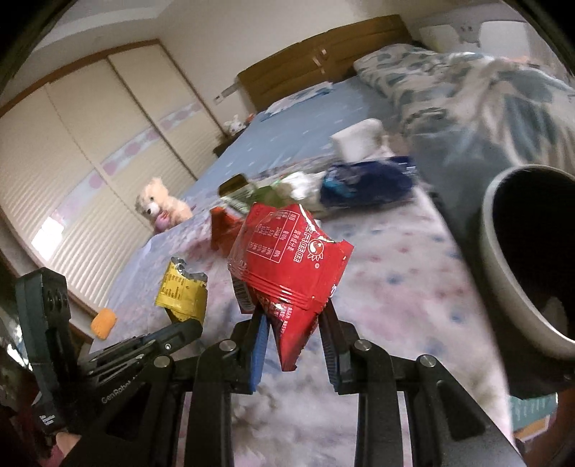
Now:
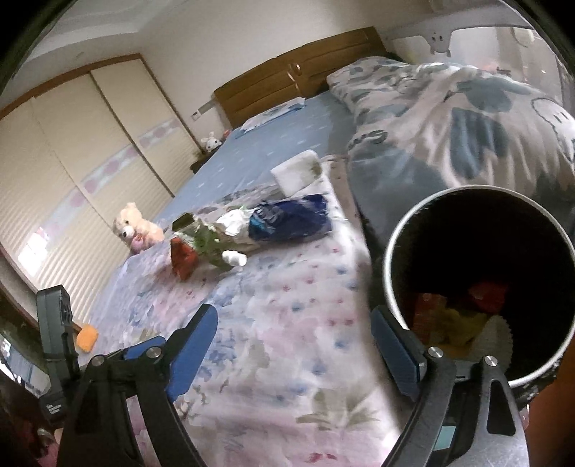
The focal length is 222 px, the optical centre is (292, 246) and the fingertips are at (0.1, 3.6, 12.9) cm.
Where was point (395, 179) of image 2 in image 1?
[464, 154]
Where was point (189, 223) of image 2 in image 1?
[240, 186]
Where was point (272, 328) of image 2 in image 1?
[366, 305]
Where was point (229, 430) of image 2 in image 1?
[316, 440]
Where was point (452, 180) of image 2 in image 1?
[515, 160]
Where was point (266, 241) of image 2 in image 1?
[340, 207]
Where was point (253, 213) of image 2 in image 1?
[325, 175]
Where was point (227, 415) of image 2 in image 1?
[311, 421]
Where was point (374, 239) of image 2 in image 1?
[445, 214]
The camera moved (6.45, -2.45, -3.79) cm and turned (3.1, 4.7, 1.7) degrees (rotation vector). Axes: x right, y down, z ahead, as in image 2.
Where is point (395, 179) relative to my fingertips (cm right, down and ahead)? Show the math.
In image 1: (464, 154)
Lens distortion: too large to triangulate
Depth ~ 27.0 cm
Right of the camera ~ 14.1 cm
Down from the camera ~ -9.2 cm
From the fingertips = (right, down, depth) - fingertips = (14.1, -9.2, 27.0) - (0.1, 3.6, 12.9) = (14.0, -12.8, 14.1) cm
Between the fingers? no
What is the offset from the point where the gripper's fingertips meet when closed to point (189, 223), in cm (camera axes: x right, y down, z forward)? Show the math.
In image 1: (240, 186)
Lens distortion: too large to triangulate
Depth ~ 29.8 cm
Right of the camera ~ -15.1 cm
Down from the camera ~ -3.4 cm
From the fingertips = (right, down, depth) - fingertips = (-15.1, -3.4, 29.8) - (0.1, 3.6, 12.9) = (-15.2, -7.0, 16.9) cm
Between the fingers? no
